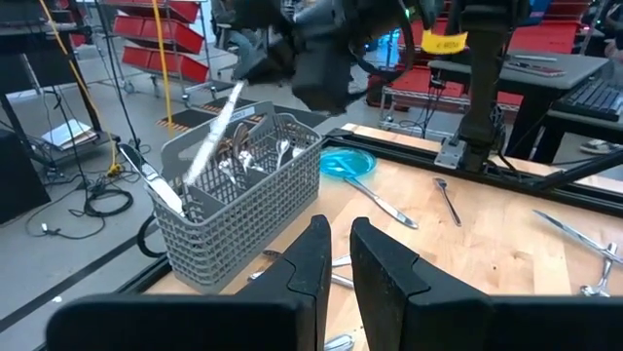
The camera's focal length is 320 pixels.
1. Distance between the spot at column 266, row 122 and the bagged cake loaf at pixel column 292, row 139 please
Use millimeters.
No bagged cake loaf in this image
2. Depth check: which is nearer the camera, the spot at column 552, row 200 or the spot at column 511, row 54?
spot at column 552, row 200
